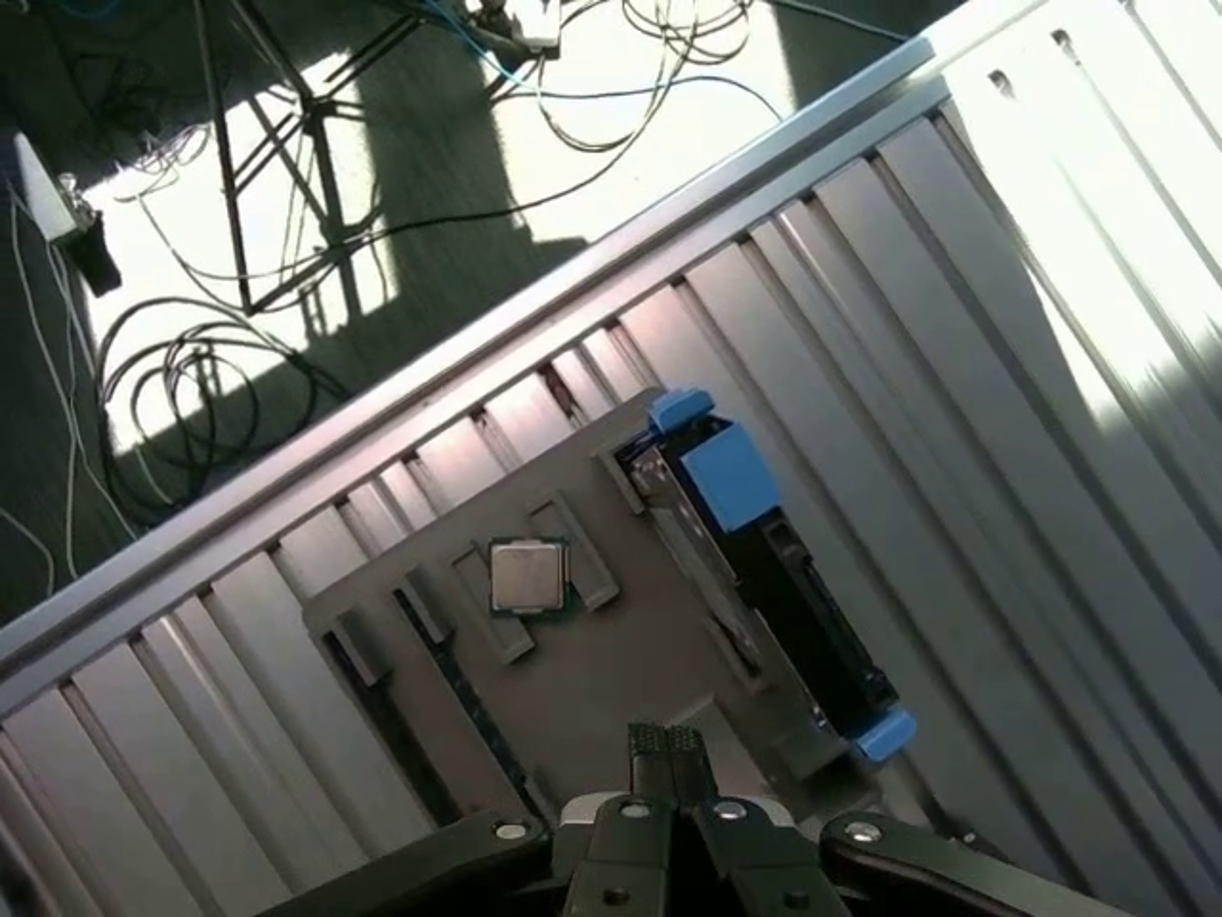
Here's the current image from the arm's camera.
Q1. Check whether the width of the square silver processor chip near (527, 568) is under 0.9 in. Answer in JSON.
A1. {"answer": false}

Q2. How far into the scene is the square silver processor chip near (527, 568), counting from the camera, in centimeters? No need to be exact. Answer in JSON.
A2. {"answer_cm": 35}

